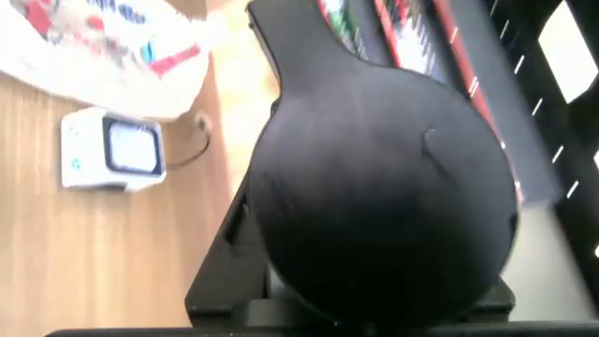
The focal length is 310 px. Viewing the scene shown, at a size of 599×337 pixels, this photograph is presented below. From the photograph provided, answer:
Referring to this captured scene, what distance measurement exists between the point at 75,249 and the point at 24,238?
0.183 feet

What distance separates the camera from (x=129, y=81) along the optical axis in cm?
54.0

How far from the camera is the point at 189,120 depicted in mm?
673

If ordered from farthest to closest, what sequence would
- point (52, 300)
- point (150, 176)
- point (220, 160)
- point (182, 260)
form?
point (220, 160)
point (182, 260)
point (150, 176)
point (52, 300)

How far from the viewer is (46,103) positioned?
0.400m

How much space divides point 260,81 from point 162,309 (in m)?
0.562

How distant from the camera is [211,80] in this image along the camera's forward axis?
815mm

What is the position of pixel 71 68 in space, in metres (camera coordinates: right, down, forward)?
(-0.289, -0.126, 0.388)

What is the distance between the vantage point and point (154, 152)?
45.7cm

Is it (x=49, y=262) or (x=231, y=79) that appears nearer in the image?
(x=49, y=262)

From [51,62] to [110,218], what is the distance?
0.216m

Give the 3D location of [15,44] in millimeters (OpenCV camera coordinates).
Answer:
(-315, -138, 341)

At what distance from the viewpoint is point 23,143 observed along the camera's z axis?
0.365m

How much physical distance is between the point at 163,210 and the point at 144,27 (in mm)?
318

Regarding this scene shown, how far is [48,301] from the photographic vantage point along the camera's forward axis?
34.4 cm

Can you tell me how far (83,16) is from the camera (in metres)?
0.476

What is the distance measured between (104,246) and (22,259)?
0.093m

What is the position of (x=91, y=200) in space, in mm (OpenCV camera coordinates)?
(-284, 46, 419)

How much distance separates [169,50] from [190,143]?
204 mm

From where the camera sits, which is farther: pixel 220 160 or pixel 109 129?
pixel 220 160

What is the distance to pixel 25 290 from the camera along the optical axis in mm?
329

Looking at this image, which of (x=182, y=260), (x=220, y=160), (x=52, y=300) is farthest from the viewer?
(x=220, y=160)

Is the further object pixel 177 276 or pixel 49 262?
pixel 177 276
